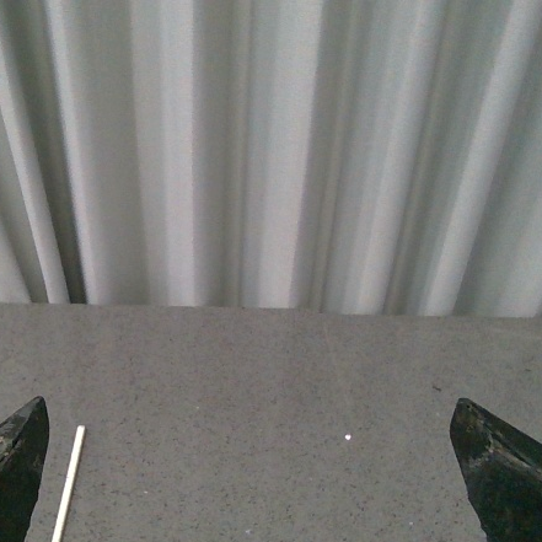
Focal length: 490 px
the chopstick at (62, 511) relative to the jaws, all three axes please
I need it in centimeters. Roughly is fine. Say it as you would aloud.
Answer:
Left by twelve centimetres / down by twenty-nine centimetres / forward by nineteen centimetres
